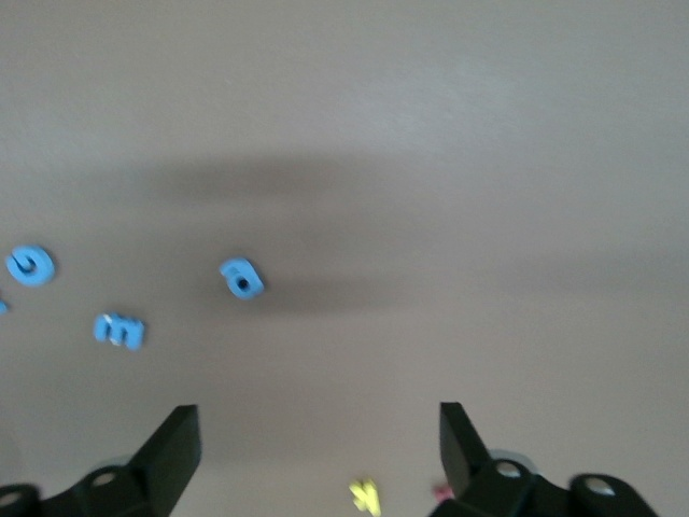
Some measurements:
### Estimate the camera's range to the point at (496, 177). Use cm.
It's about 32.0cm away.

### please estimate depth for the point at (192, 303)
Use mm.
Approximately 351mm.

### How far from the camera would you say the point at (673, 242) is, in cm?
33.2cm, roughly.

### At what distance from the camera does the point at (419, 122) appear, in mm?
I'd estimate 310mm.

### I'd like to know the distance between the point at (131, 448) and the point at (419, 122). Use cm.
About 39.0cm, straight-line.

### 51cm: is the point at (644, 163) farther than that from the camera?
Nope.

